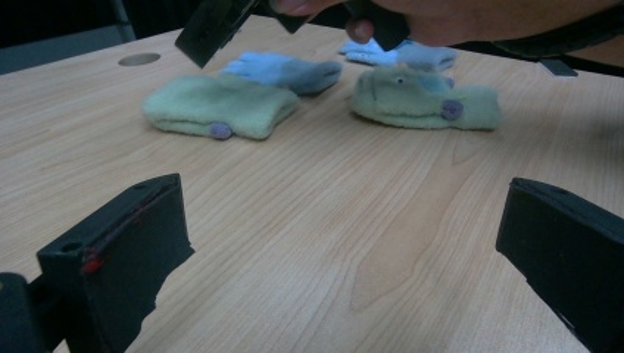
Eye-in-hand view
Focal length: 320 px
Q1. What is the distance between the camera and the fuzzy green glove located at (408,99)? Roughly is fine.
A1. ~10 in

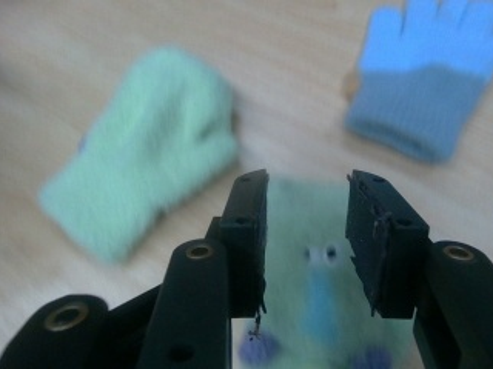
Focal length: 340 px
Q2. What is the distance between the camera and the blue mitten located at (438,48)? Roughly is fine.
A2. ~8 in

